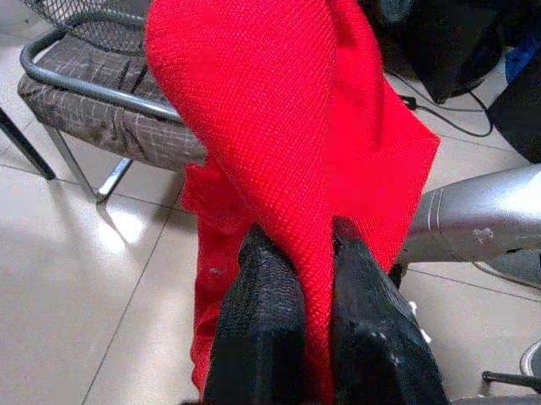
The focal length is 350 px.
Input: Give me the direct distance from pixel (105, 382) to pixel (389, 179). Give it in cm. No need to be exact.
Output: around 87 cm
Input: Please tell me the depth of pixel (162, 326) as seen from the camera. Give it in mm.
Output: around 839 mm
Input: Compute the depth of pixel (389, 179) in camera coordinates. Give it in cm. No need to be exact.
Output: around 12 cm
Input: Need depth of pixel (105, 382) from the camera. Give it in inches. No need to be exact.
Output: around 30 in
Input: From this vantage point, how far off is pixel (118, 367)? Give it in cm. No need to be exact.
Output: around 78 cm
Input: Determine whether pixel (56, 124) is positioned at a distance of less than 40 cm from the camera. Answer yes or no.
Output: no
